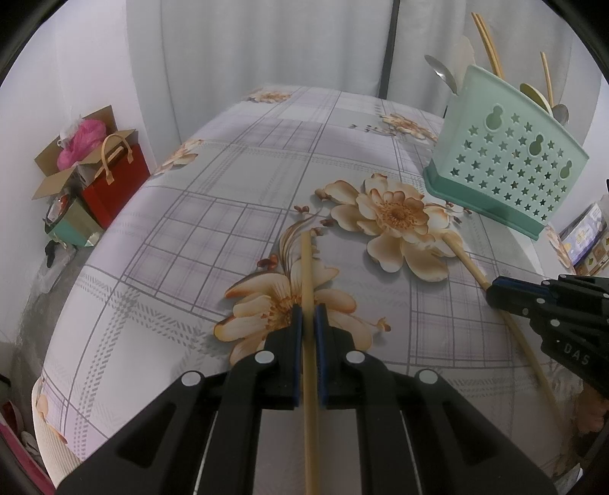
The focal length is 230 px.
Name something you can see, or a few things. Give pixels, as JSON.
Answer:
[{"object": "green holder", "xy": [506, 168]}]

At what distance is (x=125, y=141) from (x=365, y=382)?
1.122m

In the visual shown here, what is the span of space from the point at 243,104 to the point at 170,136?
0.867 metres

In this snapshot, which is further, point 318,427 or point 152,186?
point 152,186

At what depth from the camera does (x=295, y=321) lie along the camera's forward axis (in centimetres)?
10.6

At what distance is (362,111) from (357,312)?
1.266 feet

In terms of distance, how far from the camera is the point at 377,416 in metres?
0.053

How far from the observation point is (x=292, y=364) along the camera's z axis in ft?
0.259

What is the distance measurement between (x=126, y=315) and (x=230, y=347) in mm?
78

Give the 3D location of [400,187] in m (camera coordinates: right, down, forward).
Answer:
(0.096, -0.070, 0.214)

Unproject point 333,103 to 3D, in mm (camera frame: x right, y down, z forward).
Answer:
(57, -301, 383)

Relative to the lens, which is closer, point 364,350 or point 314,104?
point 364,350

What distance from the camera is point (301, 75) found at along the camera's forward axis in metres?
0.725

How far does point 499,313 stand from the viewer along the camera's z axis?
0.440 feet

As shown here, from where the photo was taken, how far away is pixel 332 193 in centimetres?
20.0

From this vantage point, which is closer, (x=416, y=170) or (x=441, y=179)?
(x=441, y=179)

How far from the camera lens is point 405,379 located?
0.228ft

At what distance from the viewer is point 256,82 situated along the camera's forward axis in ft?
2.494
